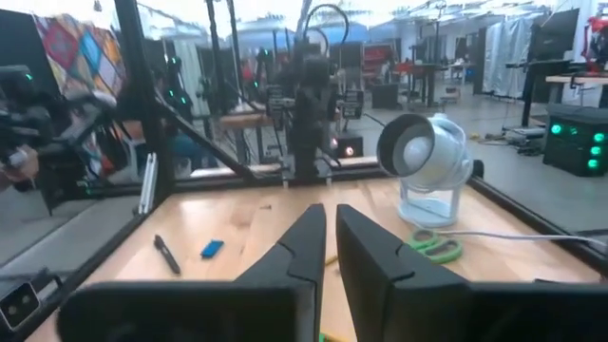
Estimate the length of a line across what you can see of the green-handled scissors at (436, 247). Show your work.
Real span ≈ 7.5 cm
Endpoints: (410, 237), (459, 257)
Apparent span = √((459 − 410)² + (257 − 237)²) = 53 px
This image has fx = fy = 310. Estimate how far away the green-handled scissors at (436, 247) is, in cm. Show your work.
Depth = focal length × real span / apparent span = 310 × 7.5 / 53 = 43.9 cm
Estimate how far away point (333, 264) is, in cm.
45.0
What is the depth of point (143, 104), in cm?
71.1
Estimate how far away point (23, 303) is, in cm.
36.7
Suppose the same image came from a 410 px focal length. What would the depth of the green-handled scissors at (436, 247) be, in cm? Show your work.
Depth = focal length × real span / apparent span = 410 × 7.5 / 53 = 58.0 cm
